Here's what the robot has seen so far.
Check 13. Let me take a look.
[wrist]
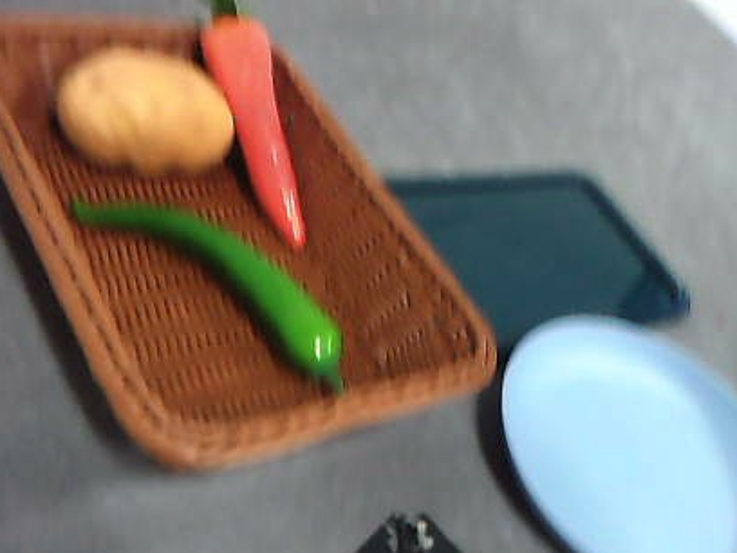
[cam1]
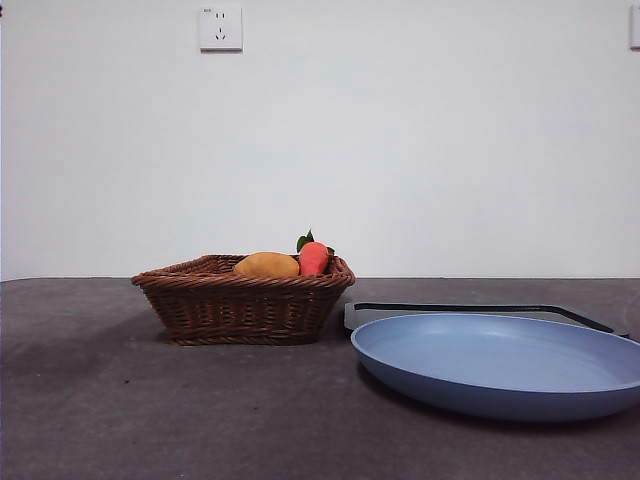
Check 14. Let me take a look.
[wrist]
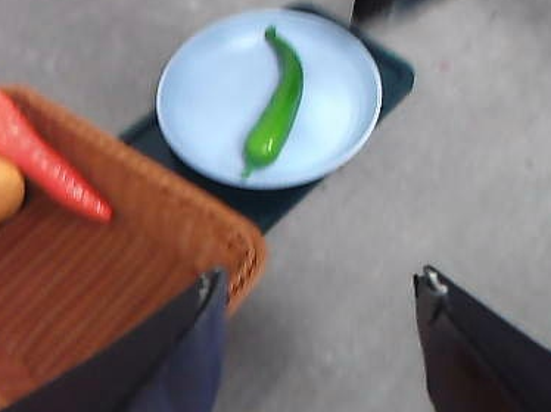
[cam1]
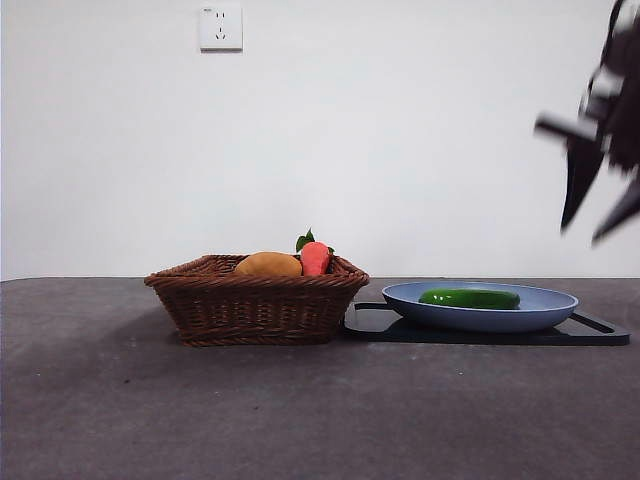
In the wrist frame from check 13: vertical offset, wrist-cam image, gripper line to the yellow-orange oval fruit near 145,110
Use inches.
Should be 2.0 inches up.
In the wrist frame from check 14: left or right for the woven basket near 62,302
My answer: left.
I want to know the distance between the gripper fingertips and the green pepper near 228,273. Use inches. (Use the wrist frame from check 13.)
About 12.5 inches.
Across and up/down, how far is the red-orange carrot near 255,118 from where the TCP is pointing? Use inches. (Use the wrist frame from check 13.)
3.5 inches to the left and 1.8 inches up, roughly.
